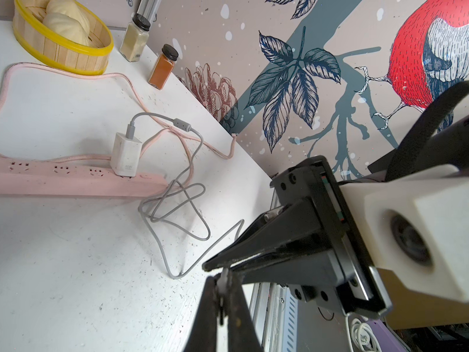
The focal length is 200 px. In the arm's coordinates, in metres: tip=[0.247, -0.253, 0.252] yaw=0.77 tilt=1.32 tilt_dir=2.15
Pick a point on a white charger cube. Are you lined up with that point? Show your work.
White charger cube: pixel (125, 155)
Where the gripper would land if lowered straight down: (96, 343)
Offset right in the picture ≈ -0.057 m (measured in the arm's xy plane; from this camera angle, the point appears right of the landing spot)
Offset up in the picture ≈ 0.207 m
Picture right, in the arm's axes = (cos(yaw), sin(yaw)) = (cos(0.77), sin(0.77)) = (0.718, 0.696)
Picture up, in the arm's axes = (-sin(yaw), cos(yaw)) = (-0.696, 0.718)
Move = offset right × picture right + offset up × picture up = -0.057 × (0.718, 0.696) + 0.207 × (-0.696, 0.718) = (-0.185, 0.109) m
Goal = tip + move = (0.247, -0.253) + (-0.185, 0.109) = (0.062, -0.144) m
Length of the move = √((-0.185)² + 0.109²) = 0.215 m
Lined up (within 0.02 m)? 0.215 ≥ 0.02, so no
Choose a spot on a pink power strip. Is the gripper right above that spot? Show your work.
Pink power strip: pixel (59, 179)
Where the gripper would land if lowered straight down: (96, 343)
Offset right in the picture ≈ -0.115 m
Offset up in the picture ≈ 0.147 m
Picture right, in the arm's axes = (cos(yaw), sin(yaw)) = (cos(0.77), sin(0.77)) = (0.718, 0.696)
Picture up, in the arm's axes = (-sin(yaw), cos(yaw)) = (-0.696, 0.718)
Move = offset right × picture right + offset up × picture up = -0.115 × (0.718, 0.696) + 0.147 × (-0.696, 0.718) = (-0.185, 0.026) m
Goal = tip + move = (0.247, -0.253) + (-0.185, 0.026) = (0.062, -0.227) m
Length of the move = √((-0.185)² + 0.026²) = 0.187 m
Lined up (within 0.02 m)? 0.187 ≥ 0.02, so no
